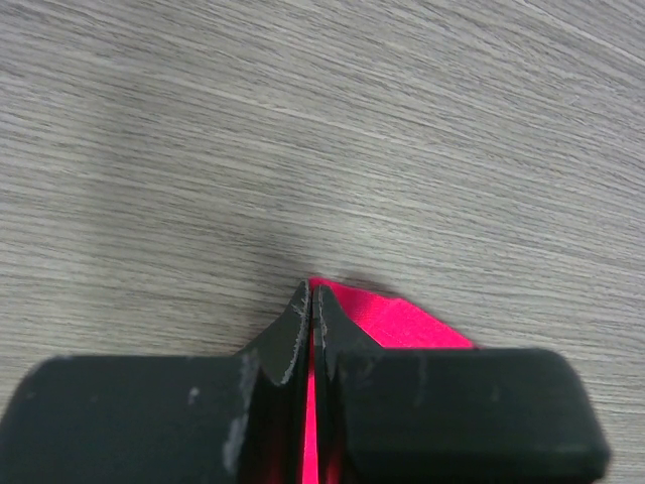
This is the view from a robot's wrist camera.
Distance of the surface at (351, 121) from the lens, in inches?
5.8 inches
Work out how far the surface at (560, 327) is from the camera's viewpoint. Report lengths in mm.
190 millimeters
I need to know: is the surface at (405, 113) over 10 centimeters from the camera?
Yes
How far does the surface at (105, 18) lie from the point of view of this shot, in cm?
12.3 centimeters
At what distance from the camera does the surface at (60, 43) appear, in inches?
4.7 inches
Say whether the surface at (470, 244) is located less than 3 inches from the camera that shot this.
No
